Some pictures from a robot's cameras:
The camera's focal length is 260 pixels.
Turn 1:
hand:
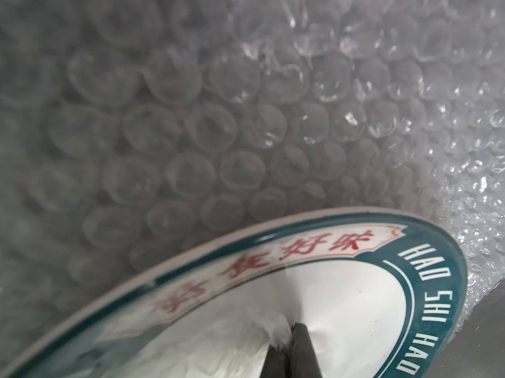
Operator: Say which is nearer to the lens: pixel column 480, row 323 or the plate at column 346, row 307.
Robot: plate at column 346, row 307
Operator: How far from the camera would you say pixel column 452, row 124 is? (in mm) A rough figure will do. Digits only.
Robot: 76
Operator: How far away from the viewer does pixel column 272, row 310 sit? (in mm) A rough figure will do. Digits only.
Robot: 86
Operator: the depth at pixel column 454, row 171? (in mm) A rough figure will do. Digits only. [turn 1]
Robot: 86
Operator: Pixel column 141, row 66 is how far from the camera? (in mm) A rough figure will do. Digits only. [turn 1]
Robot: 50
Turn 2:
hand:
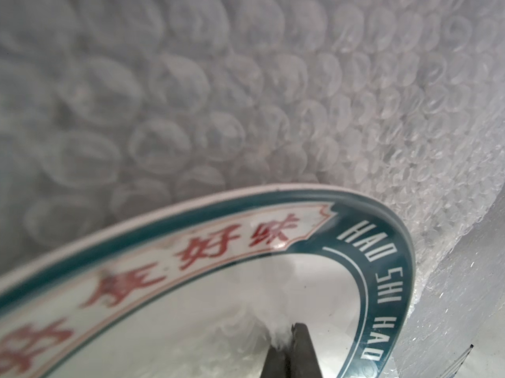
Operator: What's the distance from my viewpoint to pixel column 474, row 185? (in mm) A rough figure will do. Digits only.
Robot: 124
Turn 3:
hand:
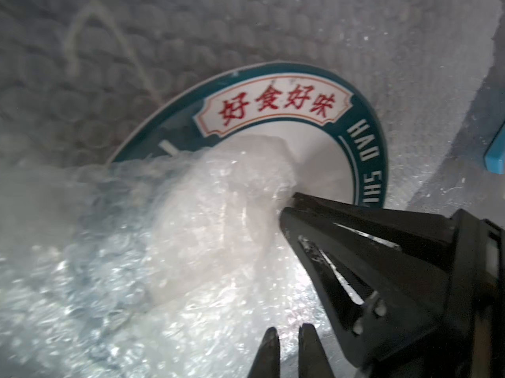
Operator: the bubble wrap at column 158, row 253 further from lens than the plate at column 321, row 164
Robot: nope
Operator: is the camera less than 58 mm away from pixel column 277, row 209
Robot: nope
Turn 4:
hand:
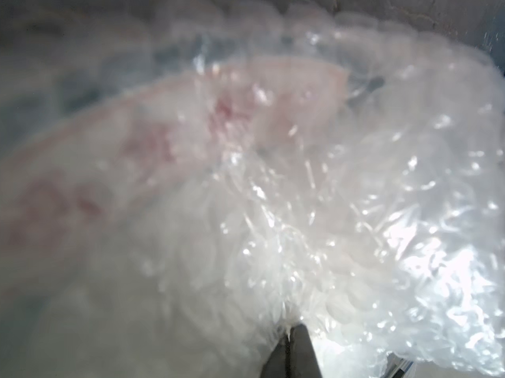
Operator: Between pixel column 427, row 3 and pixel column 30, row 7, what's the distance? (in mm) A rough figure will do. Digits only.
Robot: 123
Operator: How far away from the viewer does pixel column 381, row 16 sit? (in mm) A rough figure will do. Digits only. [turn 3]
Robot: 140
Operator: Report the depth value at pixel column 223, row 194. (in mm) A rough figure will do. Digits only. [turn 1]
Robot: 65
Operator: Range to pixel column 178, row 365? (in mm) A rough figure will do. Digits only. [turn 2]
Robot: 78
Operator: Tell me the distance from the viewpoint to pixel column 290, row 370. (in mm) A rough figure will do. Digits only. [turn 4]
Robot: 73
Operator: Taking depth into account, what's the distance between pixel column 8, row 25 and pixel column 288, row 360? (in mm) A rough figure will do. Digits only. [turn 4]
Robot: 89
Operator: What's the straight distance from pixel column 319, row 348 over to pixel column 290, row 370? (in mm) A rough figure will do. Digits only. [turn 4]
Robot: 34
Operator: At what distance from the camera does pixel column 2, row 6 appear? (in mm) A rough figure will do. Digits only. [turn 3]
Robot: 83
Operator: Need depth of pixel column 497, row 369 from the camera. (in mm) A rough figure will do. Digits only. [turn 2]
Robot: 488
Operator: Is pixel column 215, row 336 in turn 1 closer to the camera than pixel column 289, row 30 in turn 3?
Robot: yep
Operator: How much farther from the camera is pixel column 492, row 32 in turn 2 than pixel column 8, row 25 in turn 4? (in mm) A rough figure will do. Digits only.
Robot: 39
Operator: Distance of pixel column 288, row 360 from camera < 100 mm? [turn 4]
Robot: yep
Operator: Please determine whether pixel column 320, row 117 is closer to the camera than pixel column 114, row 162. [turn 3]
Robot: nope
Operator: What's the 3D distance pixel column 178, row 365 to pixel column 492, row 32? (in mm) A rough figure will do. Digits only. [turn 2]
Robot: 144
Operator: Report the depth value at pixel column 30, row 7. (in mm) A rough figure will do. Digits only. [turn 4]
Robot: 44
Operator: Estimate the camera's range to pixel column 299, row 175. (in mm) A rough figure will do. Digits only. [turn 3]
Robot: 147
